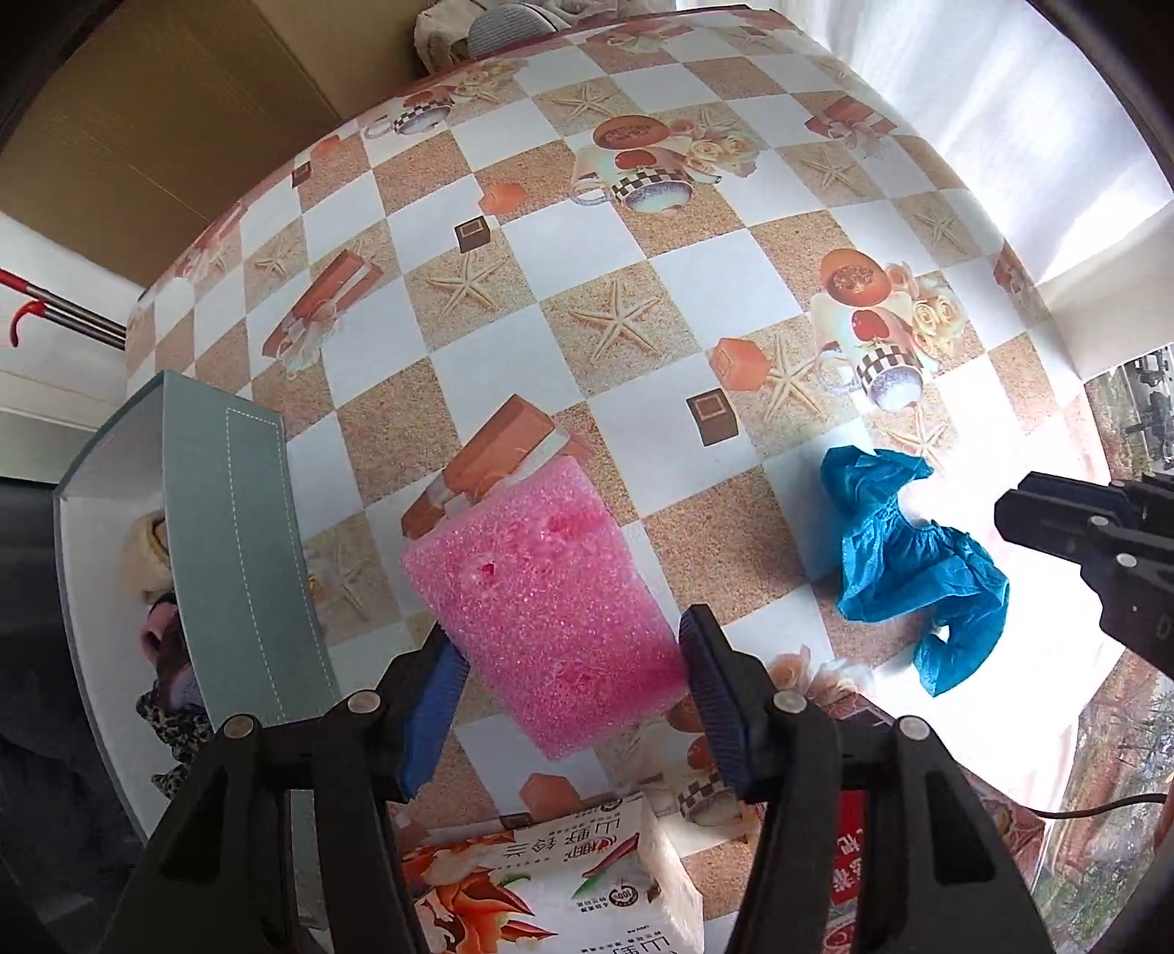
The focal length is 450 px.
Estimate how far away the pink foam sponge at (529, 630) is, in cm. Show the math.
Physical span ≈ 4.6 cm
Opposite edges: (473, 670), (634, 559)
Span in the image = √((634 - 473)² + (670 - 559)²) = 196 px
Distance = focal length · physical span / span in the image = 450 · 4.6 / 196 = 10.6 cm
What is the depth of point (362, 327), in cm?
23.6
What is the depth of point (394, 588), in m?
0.221
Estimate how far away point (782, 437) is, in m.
0.205
